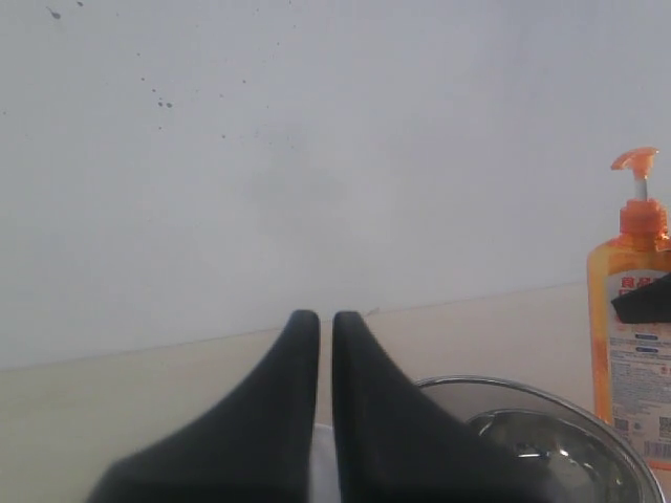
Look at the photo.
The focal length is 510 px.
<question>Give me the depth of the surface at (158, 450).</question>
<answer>6.0 cm</answer>
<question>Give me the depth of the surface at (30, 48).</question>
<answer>55.4 cm</answer>
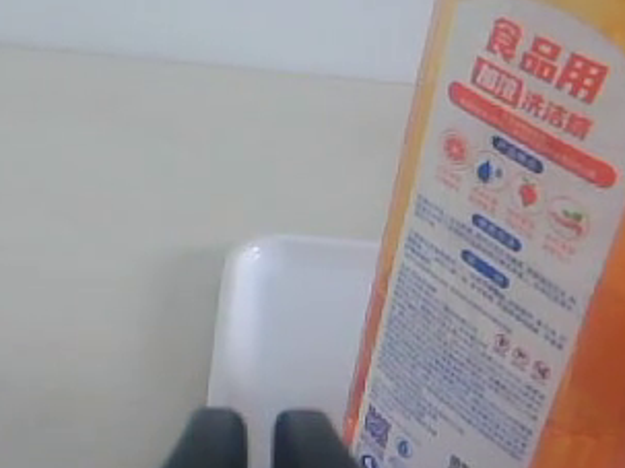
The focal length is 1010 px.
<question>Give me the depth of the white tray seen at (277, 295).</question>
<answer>44.5 cm</answer>
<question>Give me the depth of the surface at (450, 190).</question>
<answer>27.3 cm</answer>
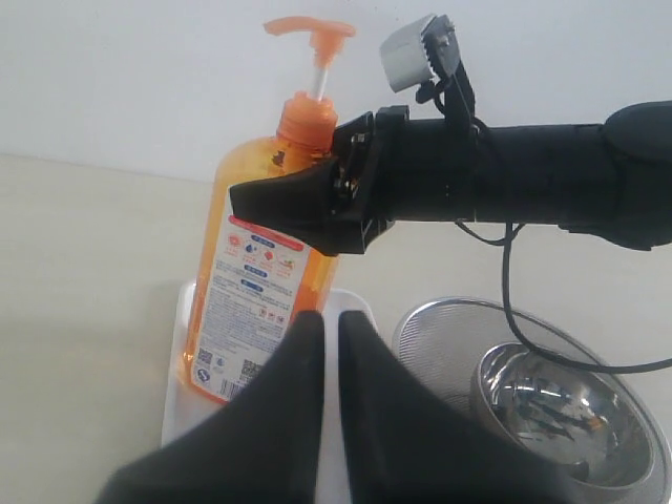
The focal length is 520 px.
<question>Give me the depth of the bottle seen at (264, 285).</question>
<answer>33.2 cm</answer>
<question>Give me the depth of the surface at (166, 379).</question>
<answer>41.3 cm</answer>
